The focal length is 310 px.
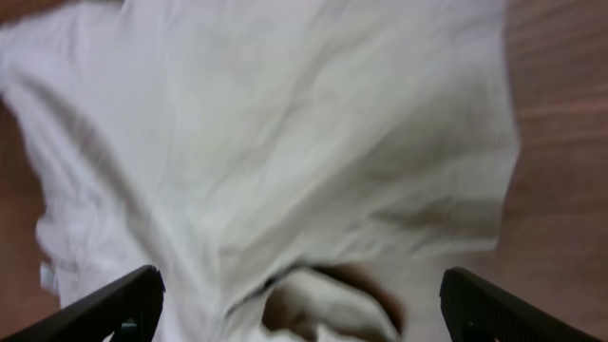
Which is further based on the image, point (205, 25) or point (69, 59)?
point (69, 59)

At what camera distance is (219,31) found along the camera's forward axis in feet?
0.86

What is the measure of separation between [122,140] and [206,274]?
0.571 ft

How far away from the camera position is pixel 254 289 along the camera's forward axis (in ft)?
1.06

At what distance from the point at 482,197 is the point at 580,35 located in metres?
0.11

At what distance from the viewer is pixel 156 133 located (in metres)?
0.32

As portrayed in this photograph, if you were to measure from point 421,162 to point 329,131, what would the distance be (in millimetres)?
75

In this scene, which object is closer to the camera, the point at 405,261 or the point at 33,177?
the point at 405,261

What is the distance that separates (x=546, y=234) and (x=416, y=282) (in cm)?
10.0

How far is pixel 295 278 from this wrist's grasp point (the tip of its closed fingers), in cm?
21.7

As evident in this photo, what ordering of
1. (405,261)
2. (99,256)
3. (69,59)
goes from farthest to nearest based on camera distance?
1. (99,256)
2. (69,59)
3. (405,261)

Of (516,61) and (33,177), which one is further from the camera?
(33,177)

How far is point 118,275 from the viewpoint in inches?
15.81

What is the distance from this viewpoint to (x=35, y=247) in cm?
45.5

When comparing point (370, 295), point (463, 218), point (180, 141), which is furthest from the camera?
point (180, 141)

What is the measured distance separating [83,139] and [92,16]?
0.448 ft

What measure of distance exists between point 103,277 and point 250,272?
0.24 meters

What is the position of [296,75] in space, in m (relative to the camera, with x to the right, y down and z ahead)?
(-0.003, -0.076, 0.247)

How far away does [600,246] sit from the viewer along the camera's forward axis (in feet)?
0.67

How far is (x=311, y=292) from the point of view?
297 millimetres

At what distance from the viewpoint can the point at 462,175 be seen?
22.3 centimetres

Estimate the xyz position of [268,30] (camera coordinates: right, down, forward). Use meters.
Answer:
(-0.026, -0.111, 0.246)

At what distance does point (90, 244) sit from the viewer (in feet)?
1.33

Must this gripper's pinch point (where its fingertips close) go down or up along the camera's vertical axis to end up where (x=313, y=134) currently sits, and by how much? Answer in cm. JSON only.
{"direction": "up", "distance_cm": 6.4}

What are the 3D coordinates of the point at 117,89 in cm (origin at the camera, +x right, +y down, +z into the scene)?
(-19.2, -8.3, 31.9)

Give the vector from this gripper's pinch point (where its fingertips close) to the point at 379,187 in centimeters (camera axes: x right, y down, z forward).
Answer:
(6.3, -2.1, 15.3)

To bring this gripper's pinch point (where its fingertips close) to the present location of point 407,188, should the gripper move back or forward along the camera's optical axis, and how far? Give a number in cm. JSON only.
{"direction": "forward", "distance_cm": 14.5}
